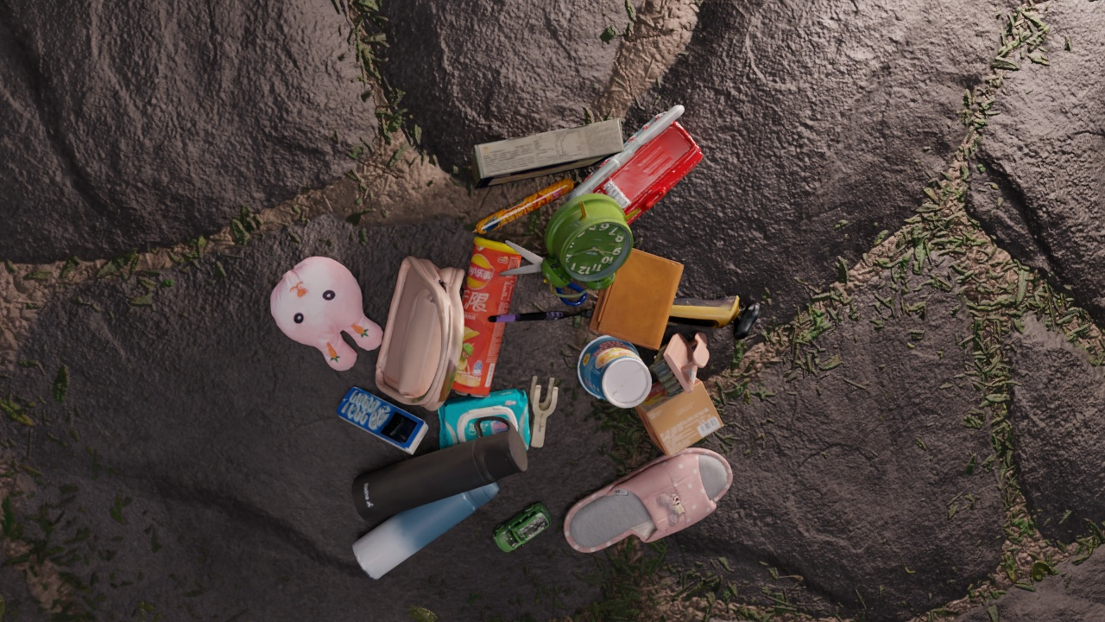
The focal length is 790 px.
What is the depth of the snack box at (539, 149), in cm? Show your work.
Opposite edges: (472, 167), (623, 138)
Actual size across the line of sight ≈ 20.1 cm
Apparent size = √((623 − 472)² + (167 − 138)²) = 154 px
Depth = focal length × actual size ÷ apparent size = 790 × 20.1 ÷ 154 = 103.1 cm
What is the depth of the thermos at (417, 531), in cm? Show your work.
Opposite edges: (364, 572), (495, 483)
Actual size across the line of sight ≈ 22.8 cm
Apparent size = √((495 − 364)² + (572 − 483)²) = 158 px
Depth = focal length × actual size ÷ apparent size = 790 × 22.8 ÷ 158 = 114.0 cm
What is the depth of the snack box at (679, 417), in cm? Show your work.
Opposite edges: (645, 429), (709, 395)
Actual size across the line of sight ≈ 10.6 cm
Apparent size = √((709 − 645)² + (429 − 395)²) = 72 px
Depth = focal length × actual size ÷ apparent size = 790 × 10.6 ÷ 72 = 116.3 cm
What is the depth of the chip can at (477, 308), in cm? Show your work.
Opposite edges: (497, 241), (465, 395)
Actual size across the line of sight ≈ 22.0 cm
Apparent size = √((497 − 465)² + (395 − 241)²) = 157 px
Depth = focal length × actual size ÷ apparent size = 790 × 22.0 ÷ 157 = 110.7 cm
